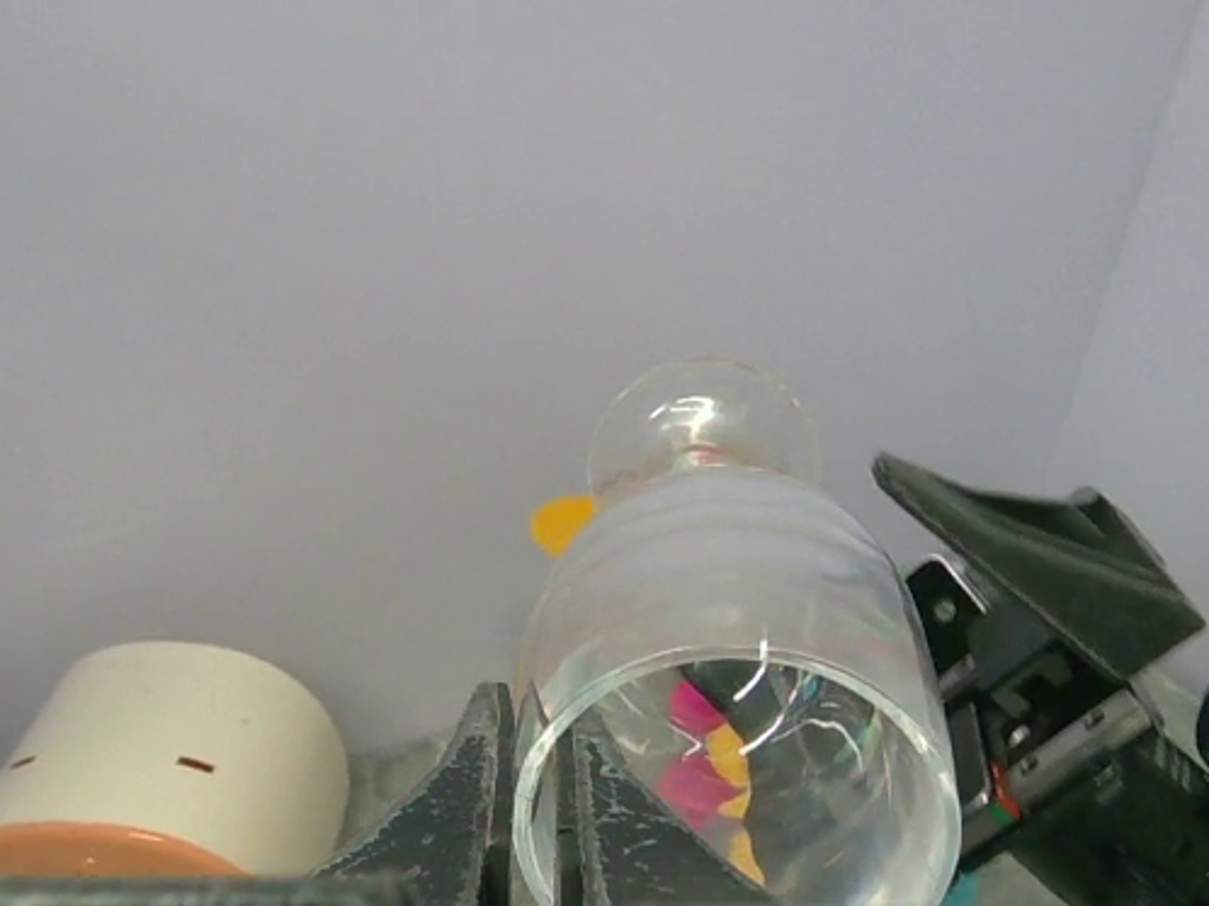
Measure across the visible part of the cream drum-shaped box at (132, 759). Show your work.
True size ≈ 22.4 cm
Edge pixels: (10, 759), (345, 759)
Size in the image = 345 - 10 = 335 px
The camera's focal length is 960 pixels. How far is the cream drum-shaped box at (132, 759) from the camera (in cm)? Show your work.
Distance = focal length * true size / size in the image = 960 * 22.4 / 335 = 64.2 cm
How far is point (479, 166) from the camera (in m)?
0.628
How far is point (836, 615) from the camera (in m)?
0.150
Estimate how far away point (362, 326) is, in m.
0.662
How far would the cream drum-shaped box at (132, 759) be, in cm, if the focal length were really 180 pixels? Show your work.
Distance = focal length * true size / size in the image = 180 * 22.4 / 335 = 12.0 cm
